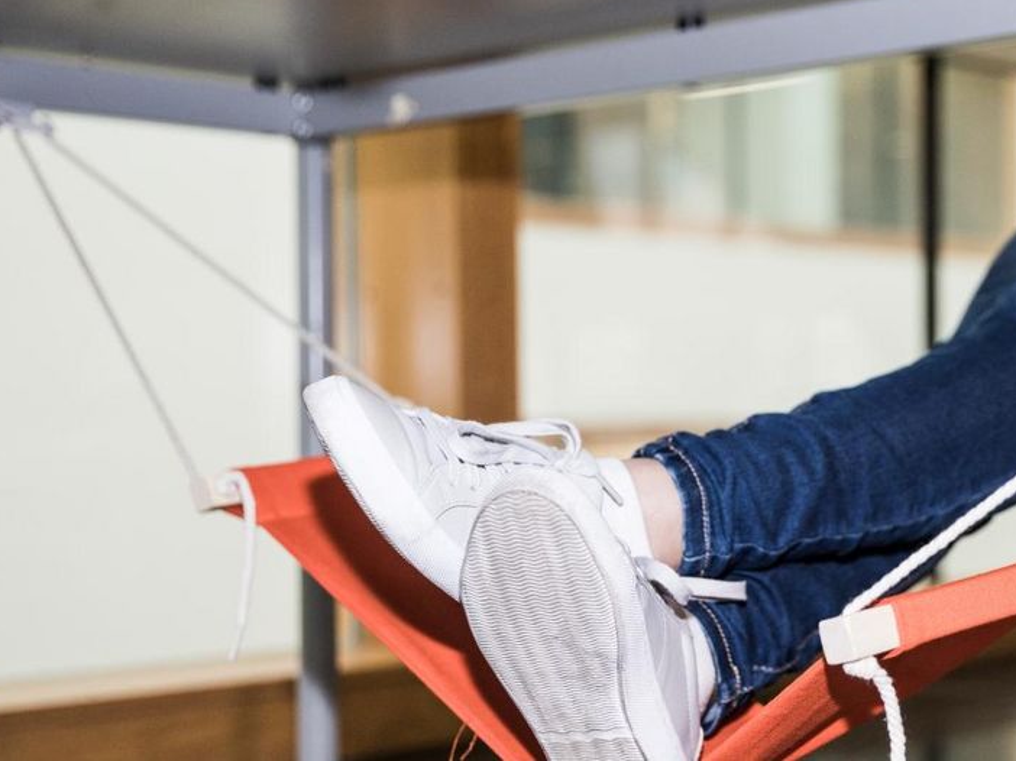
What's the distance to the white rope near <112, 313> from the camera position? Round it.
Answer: ~2.01 m
